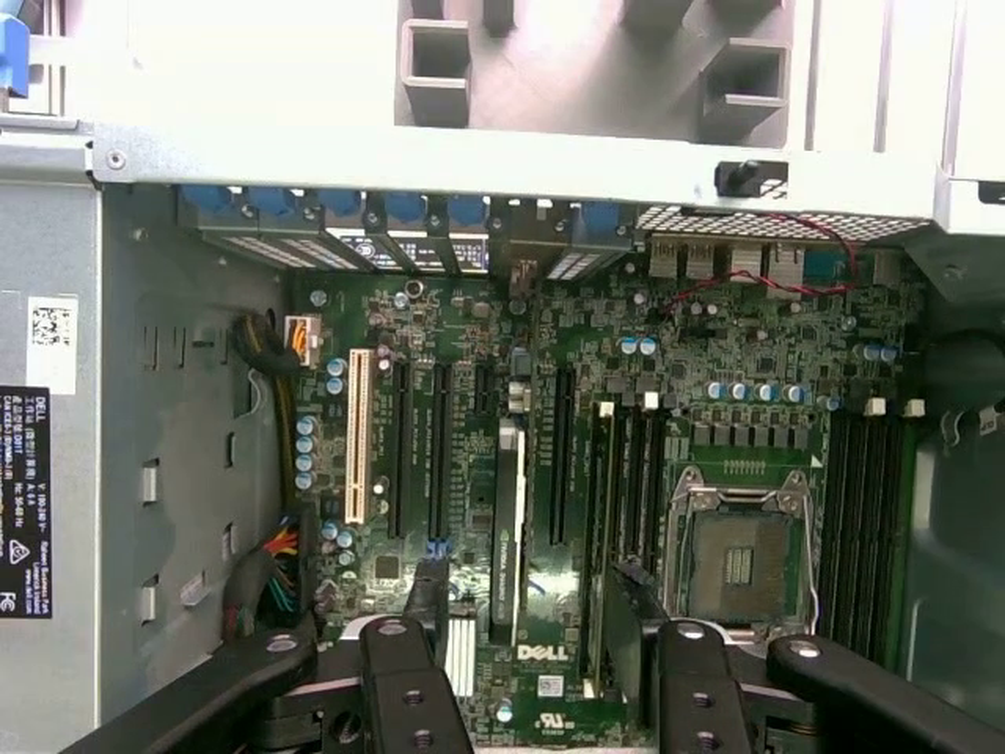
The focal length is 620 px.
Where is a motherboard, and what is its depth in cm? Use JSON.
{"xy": [556, 432], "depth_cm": 31.3}
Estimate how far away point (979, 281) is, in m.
0.245
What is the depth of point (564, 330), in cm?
31.4
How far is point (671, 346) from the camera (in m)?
0.315
